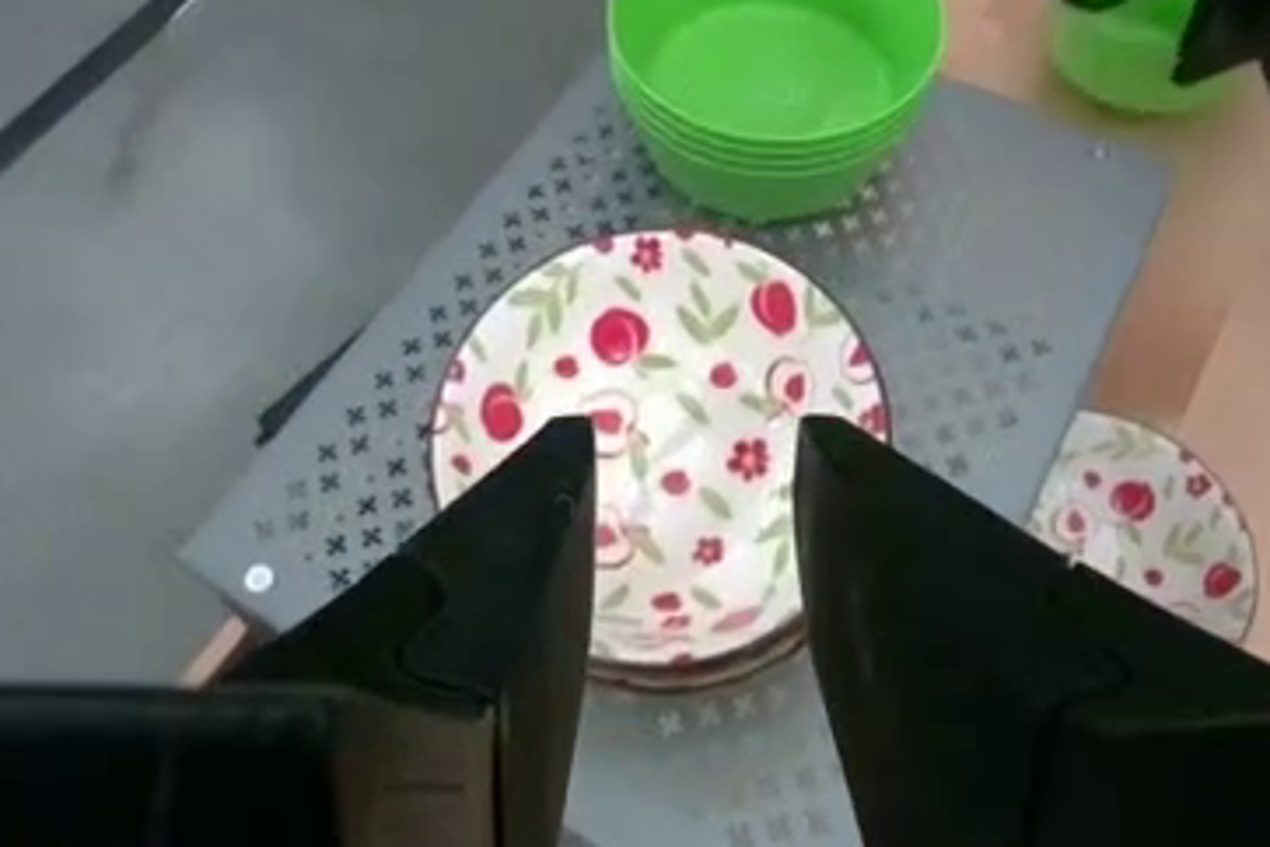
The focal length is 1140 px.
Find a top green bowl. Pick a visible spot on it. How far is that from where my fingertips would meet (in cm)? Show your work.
Where the fingertips would meet: pixel (699, 474), depth: about 11.0 cm
Top green bowl: pixel (774, 1), depth: about 46.3 cm
Ahead = object depth - fingertip depth = 46.3 - 11.0 = 35.3 cm
Right of the fingertips: about 6.4 cm
Down from the fingertips: about -13.1 cm
Straight-line distance = sqrt(ahead^2 + right^2 + down^2) = sqrt(35.3^2 + 6.4^2 + (-13.1)^2) = 38.2 cm
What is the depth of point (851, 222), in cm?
43.3
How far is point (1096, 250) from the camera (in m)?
0.421
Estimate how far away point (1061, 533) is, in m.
0.512
